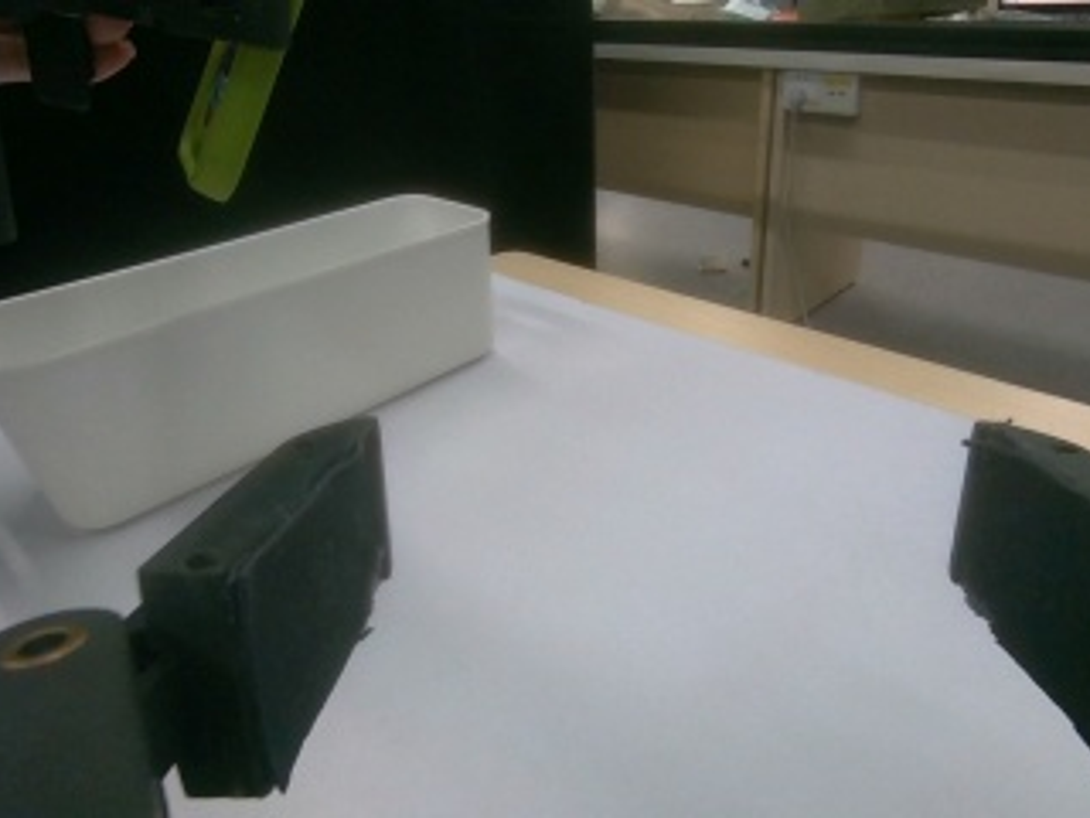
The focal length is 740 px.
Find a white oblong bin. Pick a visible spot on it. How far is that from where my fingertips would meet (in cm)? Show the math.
Where the fingertips would meet: pixel (659, 465), depth ≈ 11.2 cm
White oblong bin: pixel (148, 369), depth ≈ 33.9 cm
Forward = object depth - fingertip depth = 33.9 - 11.2 = 22.7 cm
Right of the fingertips ≈ -21.7 cm
Down from the fingertips ≈ -2.7 cm
Distance = √(forward² + right² + down²) = √(22.7² + (-21.7)² + (-2.7)²) = 31.5 cm
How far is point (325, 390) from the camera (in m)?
0.412
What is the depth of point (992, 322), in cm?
211.8
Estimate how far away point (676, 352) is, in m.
0.502
